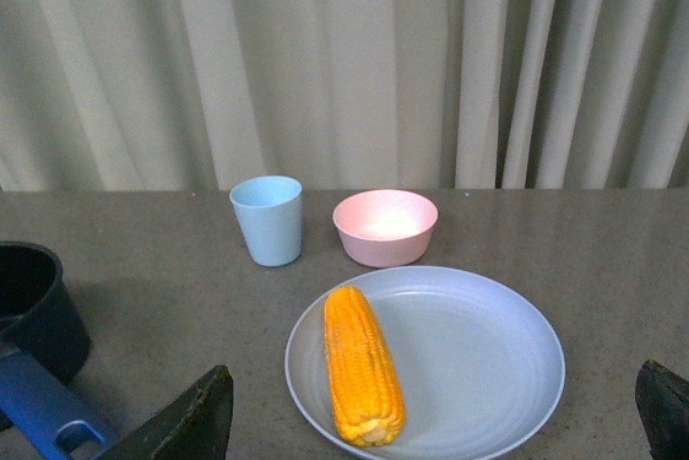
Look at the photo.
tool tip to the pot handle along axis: 11.6cm
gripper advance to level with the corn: 20.1cm
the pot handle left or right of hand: left
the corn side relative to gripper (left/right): left
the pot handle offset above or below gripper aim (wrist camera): 13.7cm down
